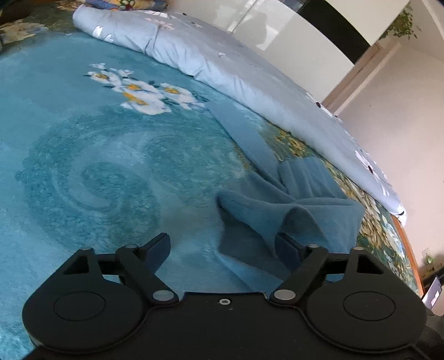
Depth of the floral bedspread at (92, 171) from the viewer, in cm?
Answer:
Roughly 16.1 cm
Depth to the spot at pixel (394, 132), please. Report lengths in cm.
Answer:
Roughly 195.2 cm
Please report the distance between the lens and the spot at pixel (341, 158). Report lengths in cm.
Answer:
Roughly 55.5 cm
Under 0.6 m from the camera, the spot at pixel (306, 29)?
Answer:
No
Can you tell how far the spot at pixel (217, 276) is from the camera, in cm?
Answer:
Roughly 16.5 cm
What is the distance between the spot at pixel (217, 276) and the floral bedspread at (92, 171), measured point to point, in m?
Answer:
Roughly 0.146 m
